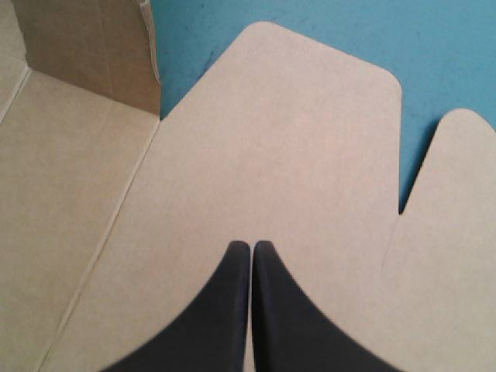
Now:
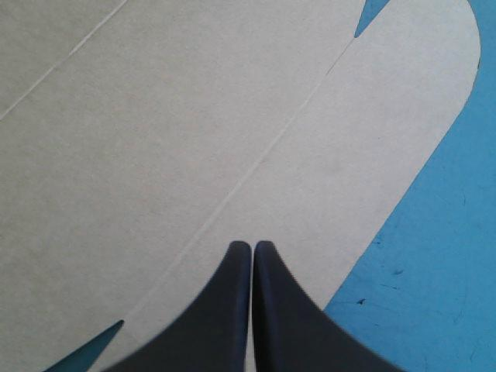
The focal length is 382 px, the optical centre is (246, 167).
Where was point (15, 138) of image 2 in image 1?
out of view
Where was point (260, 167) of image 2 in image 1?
out of view
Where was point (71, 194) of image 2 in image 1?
out of view
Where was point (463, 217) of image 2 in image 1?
out of view
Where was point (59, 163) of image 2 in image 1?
out of view
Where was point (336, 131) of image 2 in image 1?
hidden
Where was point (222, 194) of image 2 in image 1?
out of view
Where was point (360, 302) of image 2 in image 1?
out of view
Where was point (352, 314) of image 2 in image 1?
out of view
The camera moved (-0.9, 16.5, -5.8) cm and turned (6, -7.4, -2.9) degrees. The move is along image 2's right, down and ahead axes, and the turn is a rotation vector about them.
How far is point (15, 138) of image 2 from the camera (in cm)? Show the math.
Match in image 1: out of view, so can't triangulate
Estimated depth ≈ 29.0 cm
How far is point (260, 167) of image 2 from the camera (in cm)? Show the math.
Match in image 1: out of view, so can't triangulate
Estimated depth ≈ 28.5 cm
